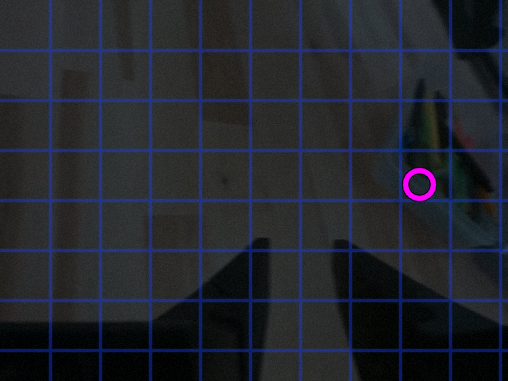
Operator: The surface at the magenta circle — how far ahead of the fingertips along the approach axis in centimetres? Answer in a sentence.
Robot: The remaining forward travel before the fingers are even with the surface at the magenta circle is 18.0 cm.
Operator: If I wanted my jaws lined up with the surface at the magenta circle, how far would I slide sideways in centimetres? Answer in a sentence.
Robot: To be in line with the surface at the magenta circle, the fingertips should slide 11.7 cm to the right.
